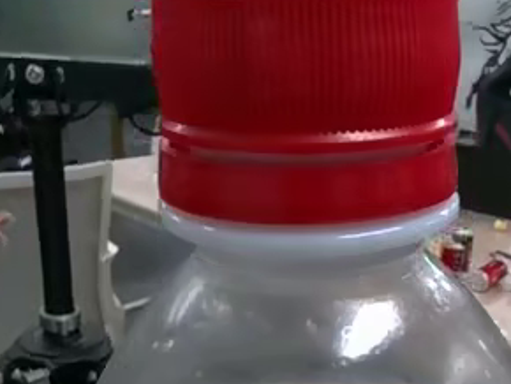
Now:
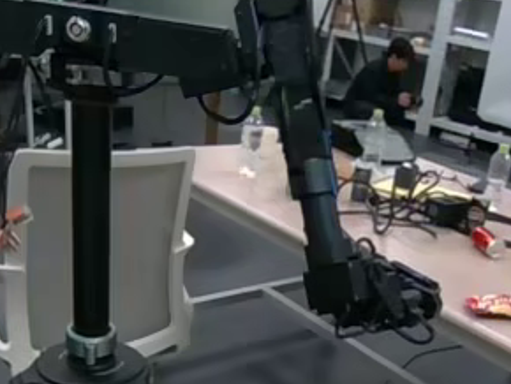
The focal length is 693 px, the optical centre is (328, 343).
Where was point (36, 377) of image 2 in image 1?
[20, 352]
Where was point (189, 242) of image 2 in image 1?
[113, 250]
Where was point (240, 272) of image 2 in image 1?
[162, 278]
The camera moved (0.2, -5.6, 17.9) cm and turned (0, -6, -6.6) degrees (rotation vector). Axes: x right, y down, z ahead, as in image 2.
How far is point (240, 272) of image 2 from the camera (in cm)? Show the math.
Match in image 1: (162, 278)
Lens distortion: small
With the camera's turn undone = (162, 278) rotated by (0, 6, 6.6) degrees = (245, 265)
Parallax in y = 265 − 272 = -7 px, too small to triangulate
Depth ≈ 347.6 cm
